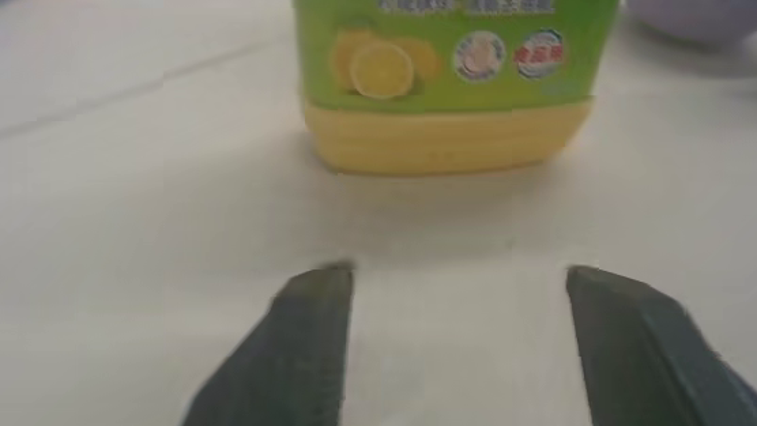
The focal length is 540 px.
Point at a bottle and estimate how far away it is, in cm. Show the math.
Pixel: (445, 72)
Edge pixels: (298, 48), (603, 48)
Size in pixels = 603 − 298 = 305 px
Actual size ≈ 11.9 cm
Distance from the camera = focal length × actual size / size in pixels = 540 × 11.9 / 305 = 21.1 cm
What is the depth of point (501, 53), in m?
0.208
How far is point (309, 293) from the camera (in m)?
0.079
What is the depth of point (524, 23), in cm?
20.1
